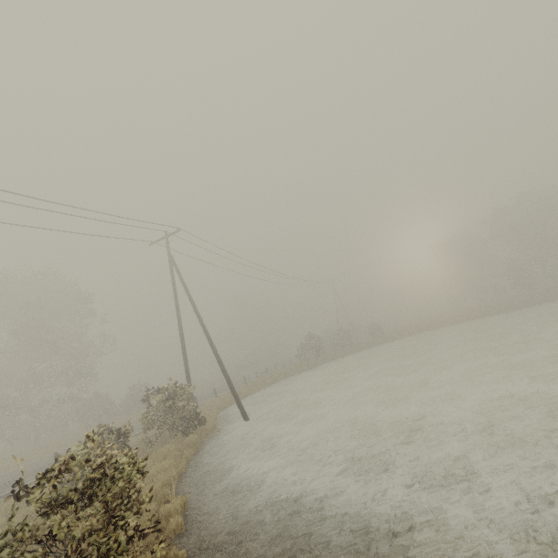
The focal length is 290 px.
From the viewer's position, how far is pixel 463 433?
7749 mm

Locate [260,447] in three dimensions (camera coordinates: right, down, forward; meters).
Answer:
(-0.68, 6.29, 10.91)

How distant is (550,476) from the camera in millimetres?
5150

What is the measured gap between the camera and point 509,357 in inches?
565

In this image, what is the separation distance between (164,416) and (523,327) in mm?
24910

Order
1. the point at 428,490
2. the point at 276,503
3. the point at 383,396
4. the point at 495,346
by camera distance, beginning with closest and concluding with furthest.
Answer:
the point at 428,490, the point at 276,503, the point at 383,396, the point at 495,346

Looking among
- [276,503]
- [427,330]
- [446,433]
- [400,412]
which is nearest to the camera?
[276,503]

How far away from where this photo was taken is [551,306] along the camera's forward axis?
27.2 meters

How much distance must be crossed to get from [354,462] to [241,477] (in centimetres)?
338

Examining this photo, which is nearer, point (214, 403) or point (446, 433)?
point (446, 433)

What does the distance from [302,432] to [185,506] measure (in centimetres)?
516

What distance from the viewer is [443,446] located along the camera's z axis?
7.26m

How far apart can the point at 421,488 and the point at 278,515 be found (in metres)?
2.95

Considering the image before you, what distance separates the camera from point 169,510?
285 inches

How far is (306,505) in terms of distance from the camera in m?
6.23

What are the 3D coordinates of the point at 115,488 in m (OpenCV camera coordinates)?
(-2.52, 3.25, 4.58)

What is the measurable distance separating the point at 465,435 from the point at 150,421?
1264 cm

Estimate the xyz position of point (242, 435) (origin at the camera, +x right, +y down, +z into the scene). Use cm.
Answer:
(-159, 704, 1314)

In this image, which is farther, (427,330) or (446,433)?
(427,330)

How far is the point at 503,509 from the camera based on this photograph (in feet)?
15.3

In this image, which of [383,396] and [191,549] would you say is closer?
[191,549]
